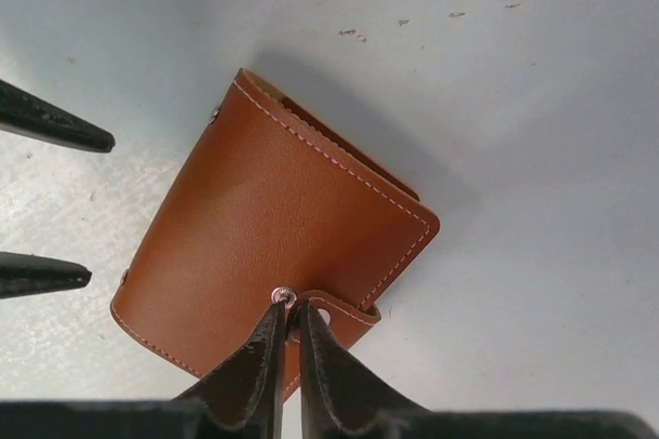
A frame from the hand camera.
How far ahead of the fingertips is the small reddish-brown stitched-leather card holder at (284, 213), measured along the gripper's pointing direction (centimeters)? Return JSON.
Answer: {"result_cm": 2.1}
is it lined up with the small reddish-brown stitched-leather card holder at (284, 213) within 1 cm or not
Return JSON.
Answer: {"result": false}
